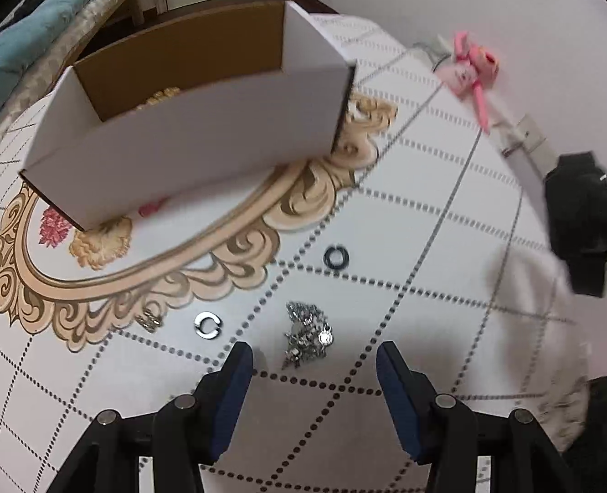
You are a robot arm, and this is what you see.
**Question:** How far away does point (114, 198) sit from the point where this was shot (mm)?
**Answer:** 133 millimetres

**Question:** What's the camera depth reading for point (343, 313) (mm)?
**Answer:** 136 millimetres

**Question:** Estimate the true distance between point (100, 170) and point (504, 74). [mm]
**Answer:** 855 millimetres

**Question:** Which lies at a shorter distance from the camera: point (291, 356) or point (344, 37)?
**Answer:** Point (291, 356)

**Question:** For my depth test, please say which of point (504, 74) and point (407, 97) is the farther object.
**Answer:** Point (504, 74)

